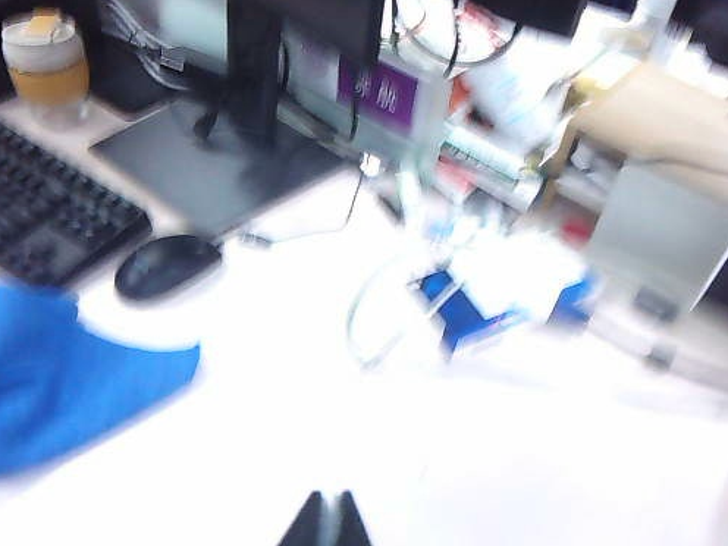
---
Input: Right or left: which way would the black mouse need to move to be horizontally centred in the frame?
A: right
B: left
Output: A
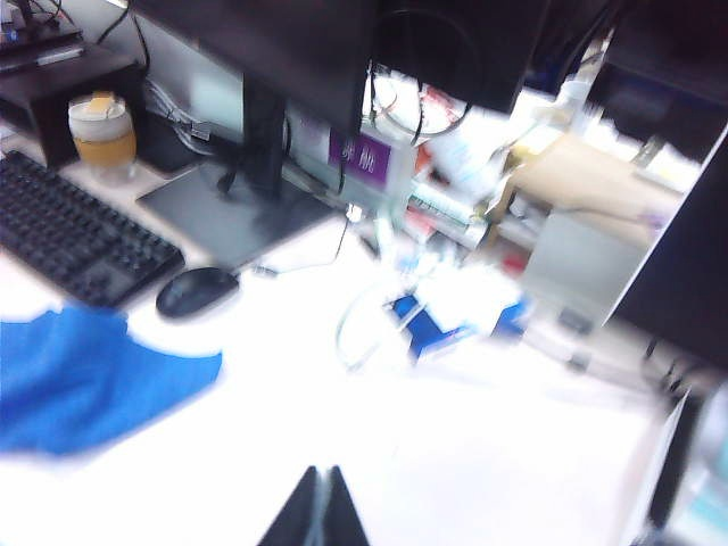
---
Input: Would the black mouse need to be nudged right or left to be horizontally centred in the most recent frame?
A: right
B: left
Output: A
